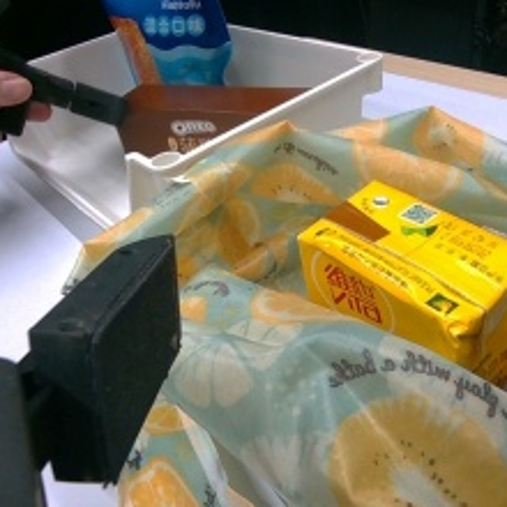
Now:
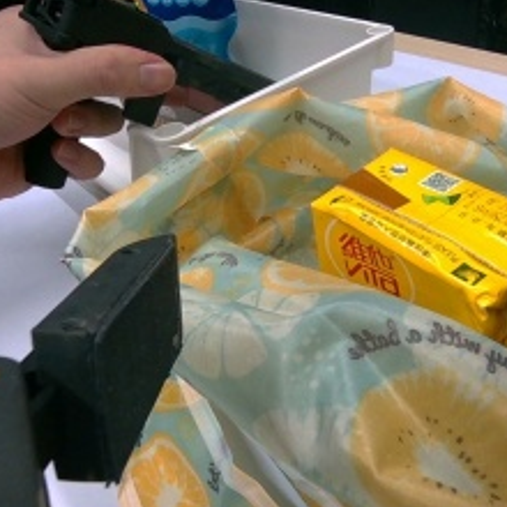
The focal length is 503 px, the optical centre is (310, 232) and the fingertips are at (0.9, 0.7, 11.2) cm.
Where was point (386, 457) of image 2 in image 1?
[361, 480]
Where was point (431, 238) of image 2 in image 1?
[408, 269]
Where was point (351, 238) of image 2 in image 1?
[335, 268]
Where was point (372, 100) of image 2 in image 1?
[359, 129]
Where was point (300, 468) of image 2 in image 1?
[284, 491]
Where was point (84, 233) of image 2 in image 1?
[83, 265]
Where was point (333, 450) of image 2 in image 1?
[312, 474]
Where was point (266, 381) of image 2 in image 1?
[252, 409]
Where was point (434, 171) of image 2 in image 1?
[413, 203]
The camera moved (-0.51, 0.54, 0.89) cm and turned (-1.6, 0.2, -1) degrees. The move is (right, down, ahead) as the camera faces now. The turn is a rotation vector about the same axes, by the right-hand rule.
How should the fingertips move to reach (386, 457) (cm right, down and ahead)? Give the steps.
In image 1: (361, 480)
Lens distortion: small
Without the rotation = (361, 480) rotated by (1.6, -0.2, 1) degrees = (354, 464)
Parallax in x = 354 - 386 = -32 px
Pixels from centre = 354 - 310 = 44 px
Depth = (focal length * move right - pixels from centre * move ahead) / parallax = (503 * (-0.51) - 44 * 0.89) / (-32) = (-256.53 - 39.16) / (-32) = -295.69 / (-32) = 9.2 cm
Right of the camera = (x - centre x) * depth / focal length = (386 - 310) * 9.2 / 503 = 1.4 cm
Down from the camera = (y - centre y) * depth / focal length = (457 - 232) * 9.2 / 503 = 4.1 cm
Offset = (right, down, depth) - fingertips = (1.4, 4.1, 9.2) - (0.9, 0.7, 11.2) = (0.5, 3.4, -2.0) cm
Between the fingers? no
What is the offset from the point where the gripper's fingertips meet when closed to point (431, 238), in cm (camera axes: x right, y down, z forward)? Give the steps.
In image 1: (408, 269)
Lens distortion: small
Without the rotation = (408, 269) rotated by (1.6, -0.2, 1) degrees = (405, 257)
Parallax in x = 405 - 431 = -26 px
Pixels from centre = 405 - 310 = 95 px
Depth = (focal length * move right - pixels from centre * move ahead) / parallax = (503 * (-0.51) - 95 * 0.89) / (-26) = (-256.53 - 84.55) / (-26) = -341.08 / (-26) = 13.1 cm
Right of the camera = (x - centre x) * depth / focal length = (431 - 310) * 13.1 / 503 = 3.2 cm
Down from the camera = (y - centre y) * depth / focal length = (238 - 232) * 13.1 / 503 = 0.2 cm
Offset = (right, down, depth) - fingertips = (3.2, 0.2, 13.1) - (0.9, 0.7, 11.2) = (2.3, -0.5, 1.9) cm
Between the fingers? no
